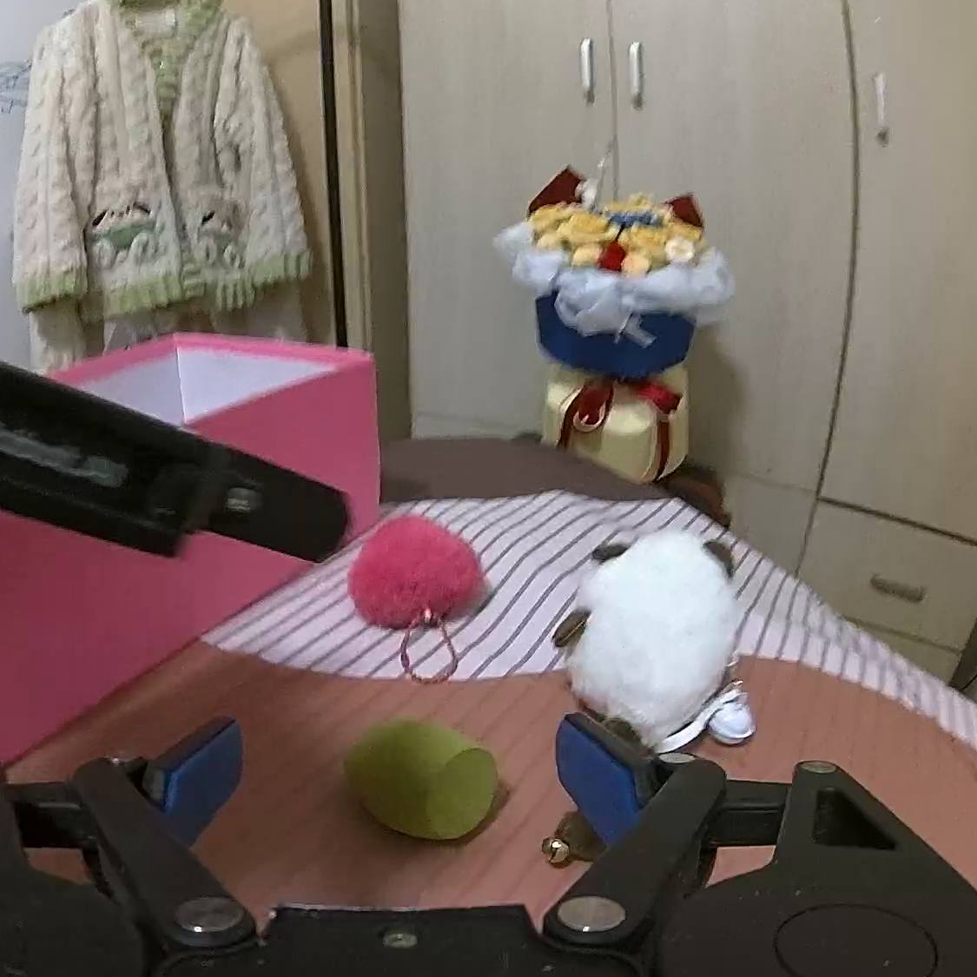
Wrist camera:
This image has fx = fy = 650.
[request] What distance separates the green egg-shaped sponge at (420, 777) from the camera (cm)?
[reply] 20.0 cm.
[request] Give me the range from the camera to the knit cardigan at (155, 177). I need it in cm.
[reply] 88.8 cm.
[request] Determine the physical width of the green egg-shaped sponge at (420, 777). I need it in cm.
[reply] 5.2 cm.
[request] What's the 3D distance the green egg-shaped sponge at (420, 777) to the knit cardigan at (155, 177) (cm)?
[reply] 109.9 cm.
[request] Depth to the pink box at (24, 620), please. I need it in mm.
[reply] 231 mm.
